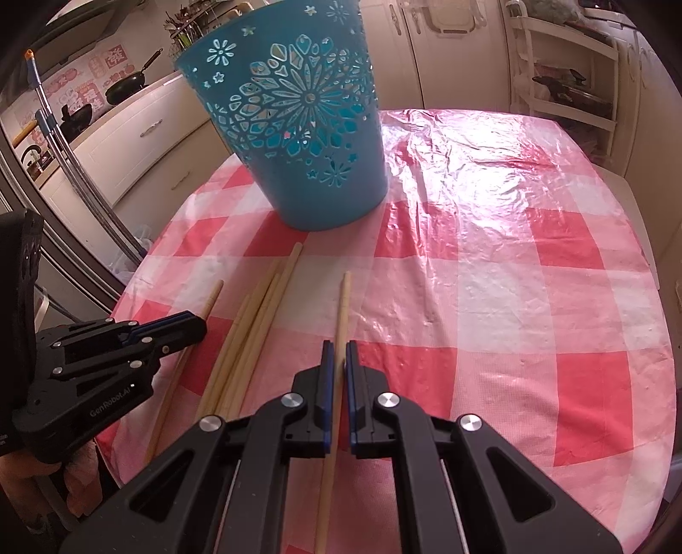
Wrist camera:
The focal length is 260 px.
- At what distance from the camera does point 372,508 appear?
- Close to 8.0 cm.
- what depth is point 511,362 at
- Looks like 10.2 cm.
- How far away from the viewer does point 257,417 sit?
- That's 6.8 cm.
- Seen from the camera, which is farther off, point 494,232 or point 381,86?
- The more distant is point 381,86.
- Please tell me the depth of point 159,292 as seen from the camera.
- Roughly 21.4 cm.
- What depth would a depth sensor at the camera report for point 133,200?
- Around 83.5 cm.
